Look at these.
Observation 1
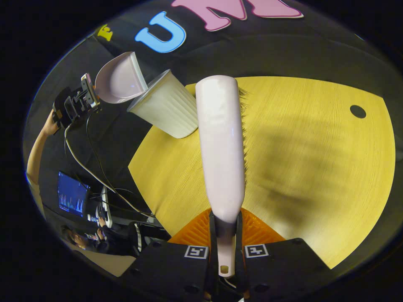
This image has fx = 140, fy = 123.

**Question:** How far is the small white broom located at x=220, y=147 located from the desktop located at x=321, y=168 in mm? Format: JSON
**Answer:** {"estimate_mm": 268}

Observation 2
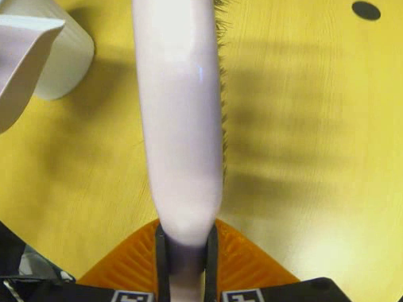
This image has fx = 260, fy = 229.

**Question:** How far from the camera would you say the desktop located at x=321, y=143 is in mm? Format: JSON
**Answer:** {"estimate_mm": 325}

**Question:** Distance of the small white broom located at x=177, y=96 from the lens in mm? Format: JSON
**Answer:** {"estimate_mm": 98}

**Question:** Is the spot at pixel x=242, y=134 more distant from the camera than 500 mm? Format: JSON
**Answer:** {"estimate": false}

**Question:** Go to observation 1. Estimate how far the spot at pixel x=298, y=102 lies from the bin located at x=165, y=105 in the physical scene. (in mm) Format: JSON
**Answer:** {"estimate_mm": 436}

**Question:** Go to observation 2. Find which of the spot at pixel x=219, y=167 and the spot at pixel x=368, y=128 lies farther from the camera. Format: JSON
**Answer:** {"estimate": "spot at pixel x=368, y=128"}

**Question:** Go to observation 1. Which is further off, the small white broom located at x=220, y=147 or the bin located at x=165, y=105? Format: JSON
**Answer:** {"estimate": "bin"}

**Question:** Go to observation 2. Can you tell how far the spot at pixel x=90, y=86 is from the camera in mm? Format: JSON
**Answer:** {"estimate_mm": 452}

